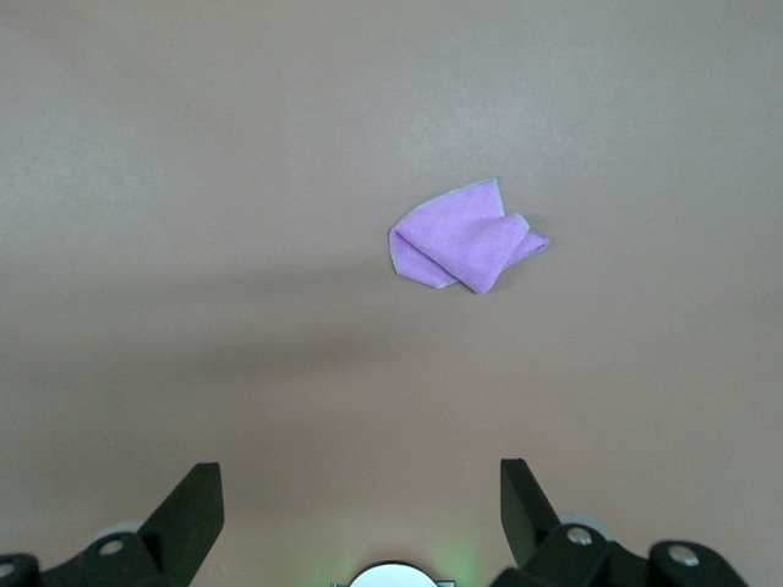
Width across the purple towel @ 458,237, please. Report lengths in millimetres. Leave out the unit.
143

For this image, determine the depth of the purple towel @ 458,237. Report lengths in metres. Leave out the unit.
0.584

